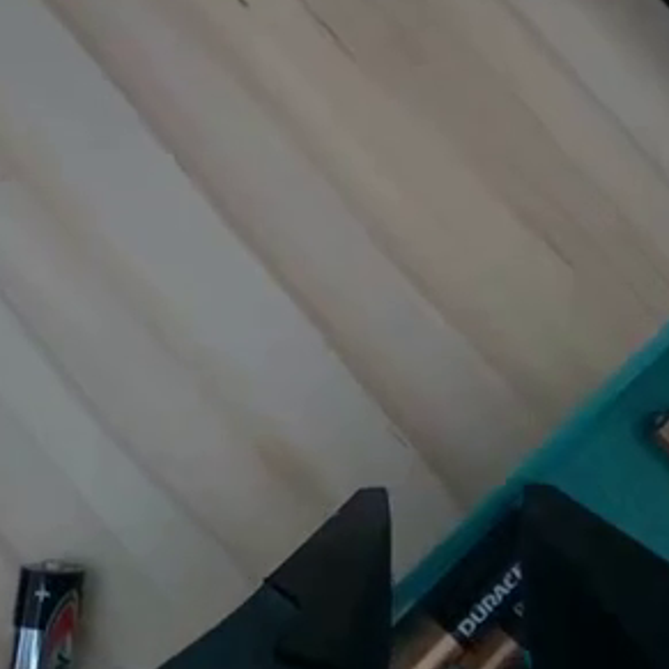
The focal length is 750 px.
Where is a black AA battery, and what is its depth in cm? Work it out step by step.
Location: (474, 594)
Opposite edges: (438, 582), (487, 630)
Apparent size = √((487 - 438)² + (630 - 582)²) = 69 px
Real size ≈ 1.5 cm
Distance from the camera = focal length · real size / apparent size = 750 · 1.5 / 69 = 16.3 cm
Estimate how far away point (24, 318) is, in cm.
18.4
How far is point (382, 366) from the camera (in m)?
0.187
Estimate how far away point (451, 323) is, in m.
0.190
